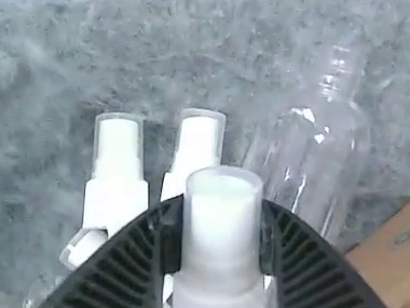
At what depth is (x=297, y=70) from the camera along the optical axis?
20.0 cm

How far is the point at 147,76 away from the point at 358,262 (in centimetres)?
11.1

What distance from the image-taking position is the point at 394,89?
0.199 metres

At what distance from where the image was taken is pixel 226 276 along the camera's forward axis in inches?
4.96

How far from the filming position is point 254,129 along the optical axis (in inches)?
7.90

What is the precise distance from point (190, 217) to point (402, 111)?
0.391ft

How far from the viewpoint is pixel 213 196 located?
4.88 inches

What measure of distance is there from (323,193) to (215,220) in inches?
3.56

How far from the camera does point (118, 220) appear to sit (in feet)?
0.605

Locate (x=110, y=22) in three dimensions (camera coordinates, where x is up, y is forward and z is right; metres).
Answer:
(0.053, 0.201, -0.038)

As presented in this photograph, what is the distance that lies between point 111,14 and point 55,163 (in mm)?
64

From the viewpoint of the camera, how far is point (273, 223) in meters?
0.123

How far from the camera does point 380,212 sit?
0.199m

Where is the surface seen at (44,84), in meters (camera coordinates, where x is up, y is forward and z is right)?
(0.028, 0.201, -0.063)

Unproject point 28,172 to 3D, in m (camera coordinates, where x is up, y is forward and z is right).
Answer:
(-0.007, 0.201, -0.069)

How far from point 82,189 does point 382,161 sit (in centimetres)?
12.4

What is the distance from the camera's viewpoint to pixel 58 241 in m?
0.201
